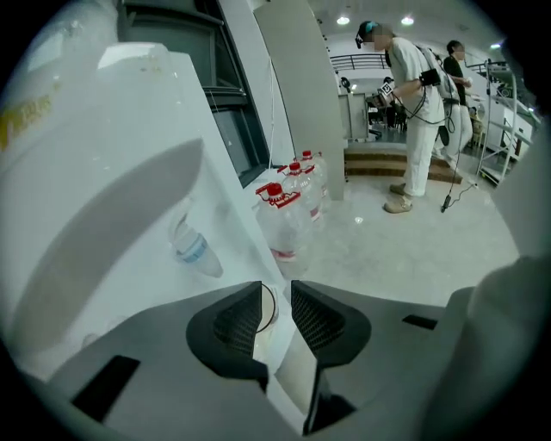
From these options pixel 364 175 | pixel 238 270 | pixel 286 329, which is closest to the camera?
pixel 238 270

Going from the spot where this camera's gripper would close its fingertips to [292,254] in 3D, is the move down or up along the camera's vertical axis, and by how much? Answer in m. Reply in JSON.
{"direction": "down", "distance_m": 0.130}

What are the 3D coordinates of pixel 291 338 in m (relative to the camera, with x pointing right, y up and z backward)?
(0.079, -0.552, -0.470)

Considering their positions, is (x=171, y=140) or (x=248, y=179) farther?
(x=248, y=179)

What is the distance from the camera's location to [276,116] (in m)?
1.006

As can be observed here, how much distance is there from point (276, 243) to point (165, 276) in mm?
535

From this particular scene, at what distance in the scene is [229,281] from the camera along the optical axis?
20.1cm

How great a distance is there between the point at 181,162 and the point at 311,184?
30.85 inches

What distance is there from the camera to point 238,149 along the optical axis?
4.497 ft

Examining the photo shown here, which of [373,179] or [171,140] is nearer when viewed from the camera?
[171,140]

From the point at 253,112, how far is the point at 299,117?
453 mm

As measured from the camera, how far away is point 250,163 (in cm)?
146.2

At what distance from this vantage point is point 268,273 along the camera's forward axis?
0.285 meters

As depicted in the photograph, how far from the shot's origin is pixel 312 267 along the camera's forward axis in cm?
77.6

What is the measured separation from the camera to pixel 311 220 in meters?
0.655

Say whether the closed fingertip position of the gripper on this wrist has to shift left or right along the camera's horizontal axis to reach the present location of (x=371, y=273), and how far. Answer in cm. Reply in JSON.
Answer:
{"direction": "right", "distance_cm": 56.0}

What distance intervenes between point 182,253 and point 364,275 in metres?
0.854

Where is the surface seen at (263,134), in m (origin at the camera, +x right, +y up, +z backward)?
(-0.106, 0.857, -1.181)

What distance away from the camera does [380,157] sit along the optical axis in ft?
5.465

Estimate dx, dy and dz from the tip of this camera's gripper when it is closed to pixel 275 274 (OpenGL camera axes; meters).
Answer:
(-0.006, -0.082, -0.194)

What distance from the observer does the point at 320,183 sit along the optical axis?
1.010m

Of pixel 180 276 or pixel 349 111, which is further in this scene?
pixel 349 111

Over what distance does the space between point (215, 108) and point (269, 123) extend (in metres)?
0.512

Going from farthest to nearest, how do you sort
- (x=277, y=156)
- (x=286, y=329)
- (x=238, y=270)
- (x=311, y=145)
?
(x=277, y=156) > (x=311, y=145) > (x=286, y=329) > (x=238, y=270)

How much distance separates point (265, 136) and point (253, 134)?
141 mm

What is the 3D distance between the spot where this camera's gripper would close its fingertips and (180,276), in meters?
0.123

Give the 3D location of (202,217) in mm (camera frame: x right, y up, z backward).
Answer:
(-91, 2, -153)
